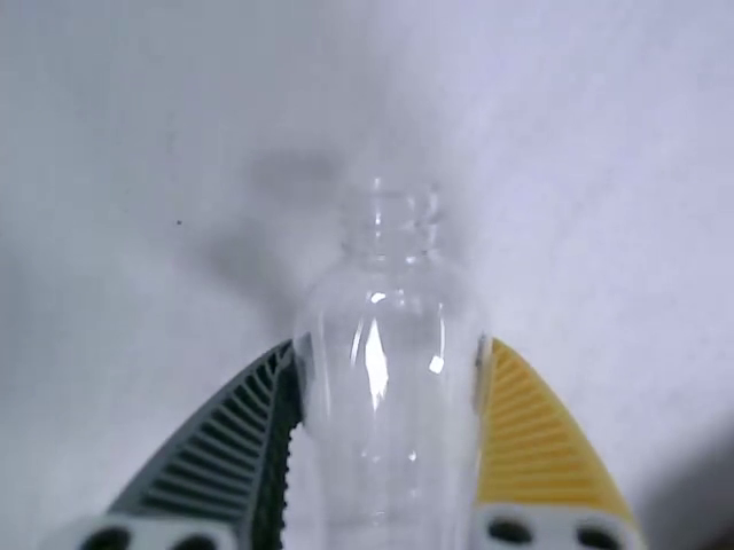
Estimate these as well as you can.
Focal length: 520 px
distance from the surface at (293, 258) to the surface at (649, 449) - 12 cm.
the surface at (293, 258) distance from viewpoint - 13 cm.
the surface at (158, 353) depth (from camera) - 13 cm.
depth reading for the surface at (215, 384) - 14 cm.
